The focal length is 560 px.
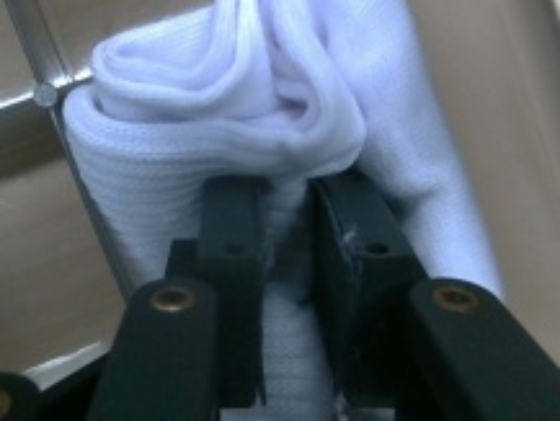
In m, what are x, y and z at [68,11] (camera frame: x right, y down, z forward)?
(-0.052, -0.049, 0.132)

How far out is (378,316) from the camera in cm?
8.1

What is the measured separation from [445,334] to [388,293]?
13 millimetres

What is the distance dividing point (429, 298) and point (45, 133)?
0.100 m

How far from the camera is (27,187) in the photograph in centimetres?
13.3

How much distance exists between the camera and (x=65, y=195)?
0.136 m

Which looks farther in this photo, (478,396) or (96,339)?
(96,339)

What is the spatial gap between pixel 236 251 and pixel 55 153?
7.7 centimetres

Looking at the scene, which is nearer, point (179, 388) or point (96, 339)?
point (179, 388)

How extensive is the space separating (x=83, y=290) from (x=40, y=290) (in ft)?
0.035

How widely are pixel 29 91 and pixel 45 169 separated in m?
0.020

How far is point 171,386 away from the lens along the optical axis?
57 millimetres

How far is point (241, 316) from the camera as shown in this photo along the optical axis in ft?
0.256

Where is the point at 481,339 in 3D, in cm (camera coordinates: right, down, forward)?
(2.3, 1.5, 6.8)

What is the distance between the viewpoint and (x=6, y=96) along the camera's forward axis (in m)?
0.130

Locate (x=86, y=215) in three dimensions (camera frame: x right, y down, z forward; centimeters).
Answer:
(-4.9, 0.1, 13.8)

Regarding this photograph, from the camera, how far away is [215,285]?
0.077 metres

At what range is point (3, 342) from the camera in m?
0.135

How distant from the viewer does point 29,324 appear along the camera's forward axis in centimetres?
13.7

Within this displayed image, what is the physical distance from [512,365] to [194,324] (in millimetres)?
35
